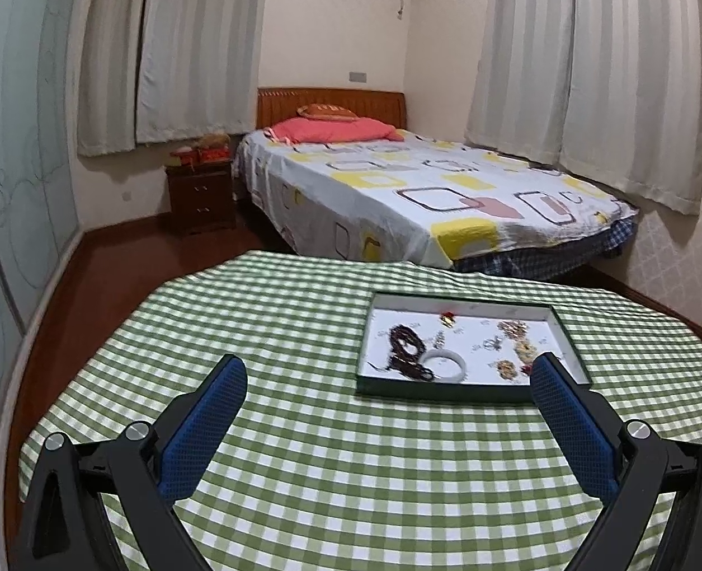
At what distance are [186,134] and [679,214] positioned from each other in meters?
3.102

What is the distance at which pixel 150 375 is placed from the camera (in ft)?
1.442

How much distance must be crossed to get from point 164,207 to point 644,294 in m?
3.260

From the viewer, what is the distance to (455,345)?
521 mm

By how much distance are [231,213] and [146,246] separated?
2.127 feet

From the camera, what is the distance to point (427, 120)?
2.694 metres

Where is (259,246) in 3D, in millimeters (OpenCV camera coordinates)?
(-561, -229, 2044)

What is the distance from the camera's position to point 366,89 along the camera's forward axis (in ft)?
8.822

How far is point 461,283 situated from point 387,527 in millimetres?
556

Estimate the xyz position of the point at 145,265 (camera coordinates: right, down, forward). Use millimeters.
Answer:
(-1244, -99, 1807)

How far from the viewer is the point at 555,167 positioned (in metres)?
1.750

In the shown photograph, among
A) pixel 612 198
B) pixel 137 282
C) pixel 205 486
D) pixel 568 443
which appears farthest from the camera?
pixel 137 282

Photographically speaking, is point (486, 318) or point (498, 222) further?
point (498, 222)

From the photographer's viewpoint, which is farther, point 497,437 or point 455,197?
point 455,197

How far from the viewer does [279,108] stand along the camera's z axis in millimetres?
2363

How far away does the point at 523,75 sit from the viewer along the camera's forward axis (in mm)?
1650

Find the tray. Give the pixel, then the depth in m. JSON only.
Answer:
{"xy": [445, 391], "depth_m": 0.413}

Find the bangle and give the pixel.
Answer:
(445, 364)

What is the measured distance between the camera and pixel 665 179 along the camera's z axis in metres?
1.101
